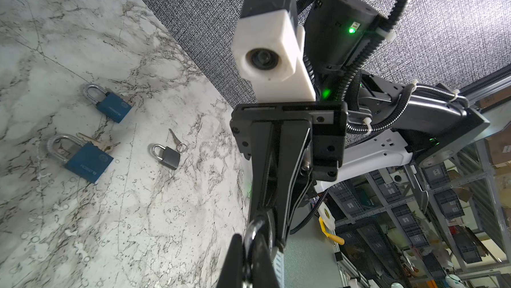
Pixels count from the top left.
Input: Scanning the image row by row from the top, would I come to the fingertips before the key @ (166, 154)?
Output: no
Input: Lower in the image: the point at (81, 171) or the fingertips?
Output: the fingertips
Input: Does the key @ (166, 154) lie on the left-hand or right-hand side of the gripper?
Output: left
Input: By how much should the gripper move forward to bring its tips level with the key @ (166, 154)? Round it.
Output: 0.22 meters
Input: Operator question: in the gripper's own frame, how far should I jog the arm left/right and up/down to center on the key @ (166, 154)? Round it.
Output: 0.13 meters to the left, 0.09 meters down
